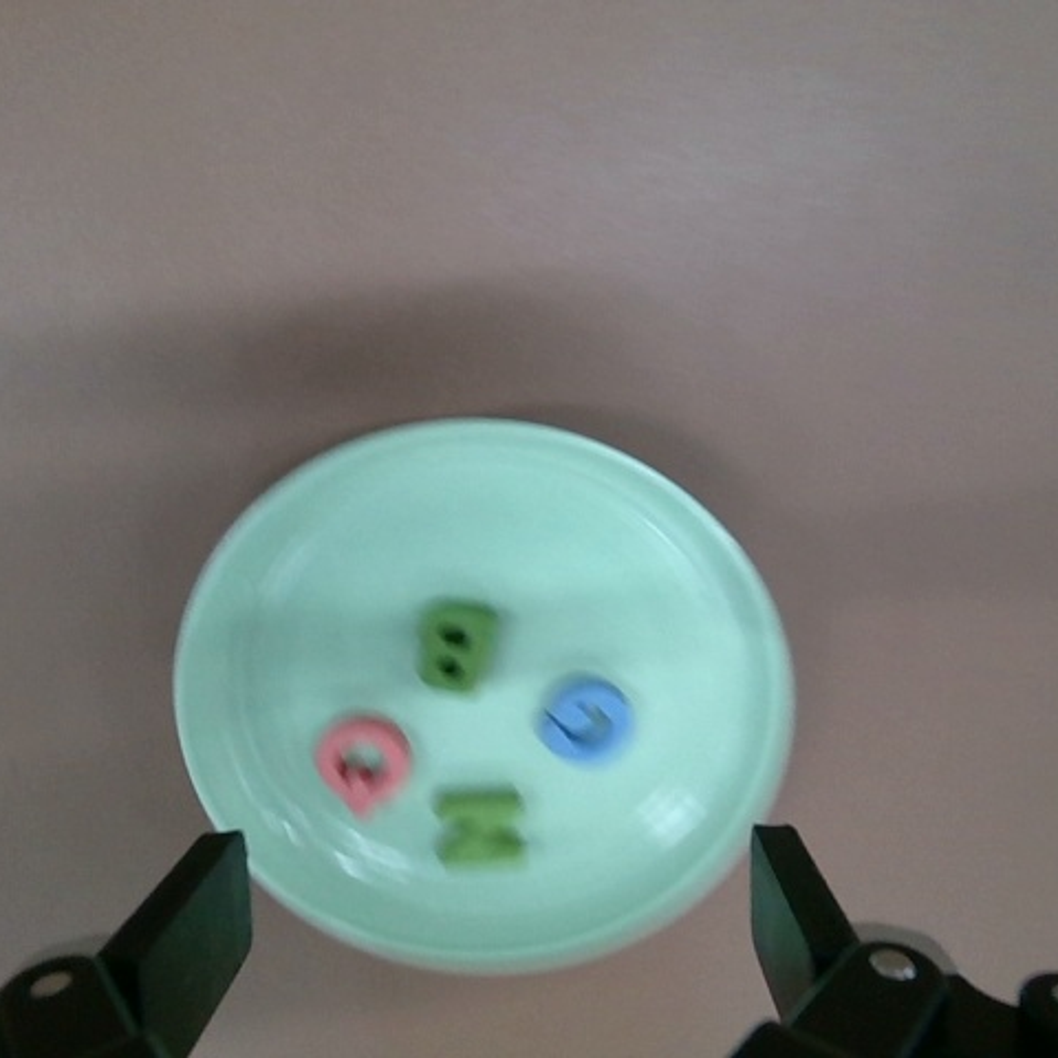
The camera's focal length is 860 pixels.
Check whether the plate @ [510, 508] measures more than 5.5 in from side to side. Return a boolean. True
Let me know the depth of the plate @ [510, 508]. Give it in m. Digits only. 0.28
